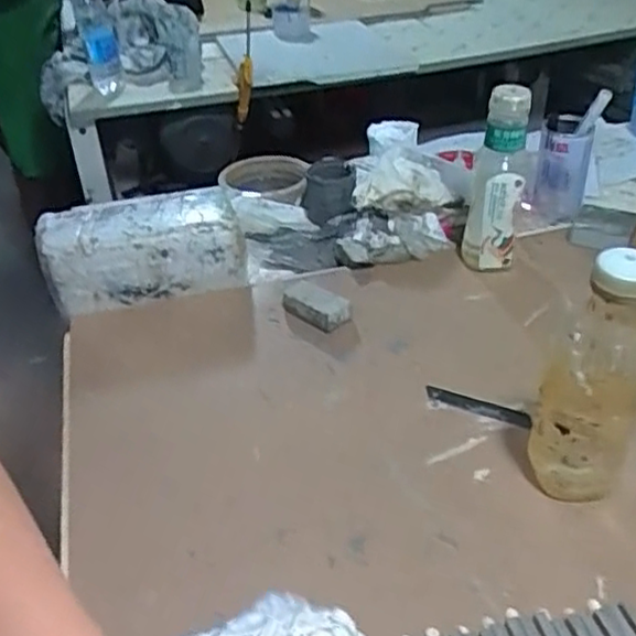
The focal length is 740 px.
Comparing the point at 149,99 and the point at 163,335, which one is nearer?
the point at 163,335

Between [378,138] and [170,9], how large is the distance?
0.748m

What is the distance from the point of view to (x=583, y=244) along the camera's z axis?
89.3 cm

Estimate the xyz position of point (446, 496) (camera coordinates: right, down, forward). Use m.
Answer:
(0.104, 0.144, 0.596)

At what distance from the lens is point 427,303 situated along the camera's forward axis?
828 mm

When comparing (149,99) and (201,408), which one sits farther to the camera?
(149,99)

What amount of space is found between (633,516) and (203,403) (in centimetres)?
38.3

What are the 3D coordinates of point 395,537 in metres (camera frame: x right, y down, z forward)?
(0.059, 0.168, 0.565)

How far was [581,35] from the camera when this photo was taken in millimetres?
1511

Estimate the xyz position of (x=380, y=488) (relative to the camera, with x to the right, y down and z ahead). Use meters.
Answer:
(0.052, 0.140, 0.605)

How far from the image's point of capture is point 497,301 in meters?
0.817

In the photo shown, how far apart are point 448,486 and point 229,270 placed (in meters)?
0.360

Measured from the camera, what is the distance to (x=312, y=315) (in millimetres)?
782

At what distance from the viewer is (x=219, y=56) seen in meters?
1.578

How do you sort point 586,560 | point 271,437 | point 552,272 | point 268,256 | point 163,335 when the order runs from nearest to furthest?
point 586,560
point 271,437
point 163,335
point 552,272
point 268,256

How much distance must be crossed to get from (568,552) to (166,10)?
1.424 metres

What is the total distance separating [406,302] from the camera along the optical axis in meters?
0.831

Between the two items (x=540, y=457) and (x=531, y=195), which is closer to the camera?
(x=540, y=457)

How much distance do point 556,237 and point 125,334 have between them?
534 millimetres

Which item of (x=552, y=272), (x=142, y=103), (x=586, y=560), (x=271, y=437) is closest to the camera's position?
(x=586, y=560)

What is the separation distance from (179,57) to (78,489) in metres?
1.091

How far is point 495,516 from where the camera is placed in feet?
1.886

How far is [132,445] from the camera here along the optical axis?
65.9 centimetres
